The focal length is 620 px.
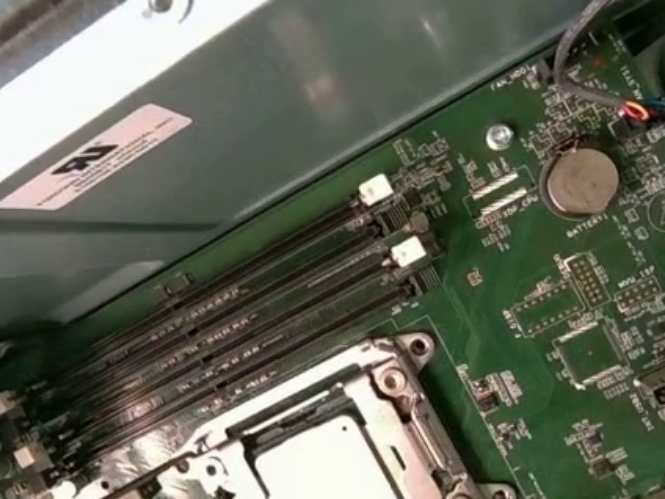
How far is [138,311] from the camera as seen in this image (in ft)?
0.700

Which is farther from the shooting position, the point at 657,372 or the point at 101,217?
the point at 657,372

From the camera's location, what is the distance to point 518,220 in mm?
192

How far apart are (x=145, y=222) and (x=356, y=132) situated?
6.6 centimetres

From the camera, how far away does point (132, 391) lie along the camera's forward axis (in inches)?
8.43

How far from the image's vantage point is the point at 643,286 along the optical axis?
0.187 m

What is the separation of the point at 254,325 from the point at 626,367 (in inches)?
4.63

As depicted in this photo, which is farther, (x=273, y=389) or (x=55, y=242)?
(x=273, y=389)

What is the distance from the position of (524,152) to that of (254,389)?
0.115 m

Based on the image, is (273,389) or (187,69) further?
(273,389)

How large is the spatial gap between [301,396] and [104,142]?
0.130m

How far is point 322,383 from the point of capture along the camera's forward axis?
0.201 m

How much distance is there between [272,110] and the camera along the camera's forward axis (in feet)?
0.398

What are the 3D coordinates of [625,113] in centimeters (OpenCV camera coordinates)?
(7.9, -3.6, 17.0)

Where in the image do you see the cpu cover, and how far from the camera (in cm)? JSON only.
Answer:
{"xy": [413, 404], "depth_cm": 19.4}

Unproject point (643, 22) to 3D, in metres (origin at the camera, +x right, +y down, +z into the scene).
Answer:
(0.097, -0.071, 0.200)

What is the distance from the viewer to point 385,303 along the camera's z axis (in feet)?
0.640

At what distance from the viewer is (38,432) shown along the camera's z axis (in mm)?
209
